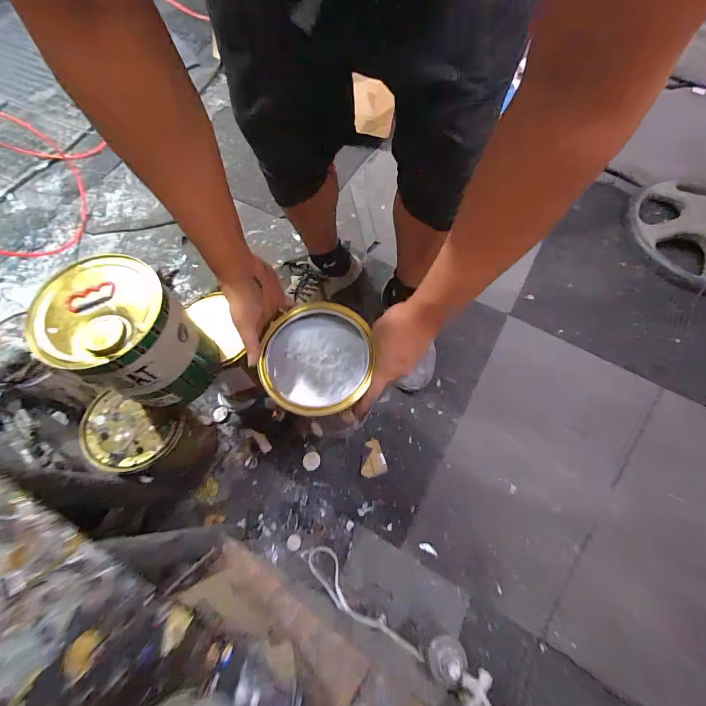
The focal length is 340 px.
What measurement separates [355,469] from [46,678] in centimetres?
59.2

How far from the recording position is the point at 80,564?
0.19m

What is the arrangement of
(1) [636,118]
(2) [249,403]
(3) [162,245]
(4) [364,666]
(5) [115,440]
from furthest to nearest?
1. (3) [162,245]
2. (2) [249,403]
3. (5) [115,440]
4. (4) [364,666]
5. (1) [636,118]

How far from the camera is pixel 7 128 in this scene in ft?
3.75

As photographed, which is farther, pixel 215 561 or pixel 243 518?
pixel 243 518

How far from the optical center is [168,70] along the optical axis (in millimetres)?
300

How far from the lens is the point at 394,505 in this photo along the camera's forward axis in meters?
0.70

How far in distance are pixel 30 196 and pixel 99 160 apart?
236 millimetres

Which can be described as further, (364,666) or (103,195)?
(103,195)

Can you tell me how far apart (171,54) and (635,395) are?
1.04 meters

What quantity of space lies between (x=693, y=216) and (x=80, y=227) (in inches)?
70.65

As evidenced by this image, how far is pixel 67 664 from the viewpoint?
17.0 cm

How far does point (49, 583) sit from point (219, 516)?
0.57 m

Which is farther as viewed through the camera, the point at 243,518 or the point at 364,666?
the point at 243,518

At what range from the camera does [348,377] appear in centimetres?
47.1

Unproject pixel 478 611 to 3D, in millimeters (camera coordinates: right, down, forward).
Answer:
(228, 471, 626)

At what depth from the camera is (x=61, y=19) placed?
9.45 inches

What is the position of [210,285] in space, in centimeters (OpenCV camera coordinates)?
(-37.4, -17.7, 90.2)

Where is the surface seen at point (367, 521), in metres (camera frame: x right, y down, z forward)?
(0.028, 0.337, 0.687)

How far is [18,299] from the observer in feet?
3.05

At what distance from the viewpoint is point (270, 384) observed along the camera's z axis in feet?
1.52

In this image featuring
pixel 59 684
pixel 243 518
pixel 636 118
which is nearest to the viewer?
pixel 59 684

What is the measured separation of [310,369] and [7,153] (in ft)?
4.68
